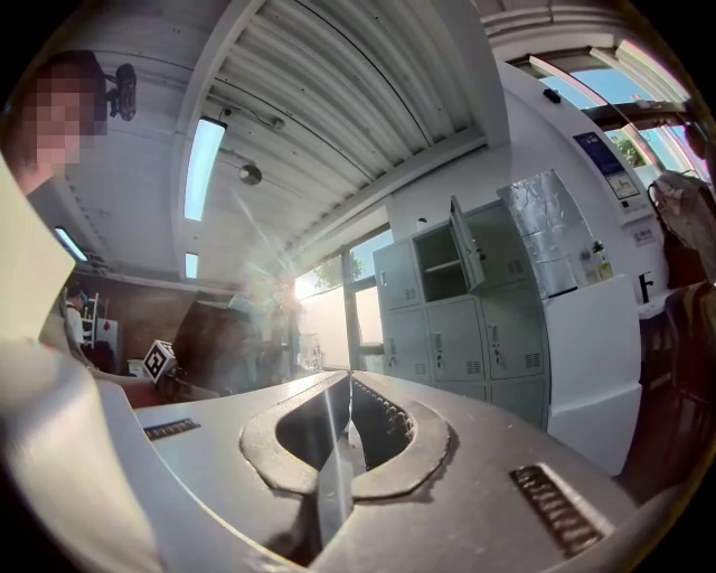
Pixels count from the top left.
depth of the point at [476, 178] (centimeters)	117
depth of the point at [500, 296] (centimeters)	69
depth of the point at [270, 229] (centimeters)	237
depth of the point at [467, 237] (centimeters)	63
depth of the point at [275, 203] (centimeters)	190
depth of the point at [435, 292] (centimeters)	106
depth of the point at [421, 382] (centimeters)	88
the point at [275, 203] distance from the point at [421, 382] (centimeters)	237
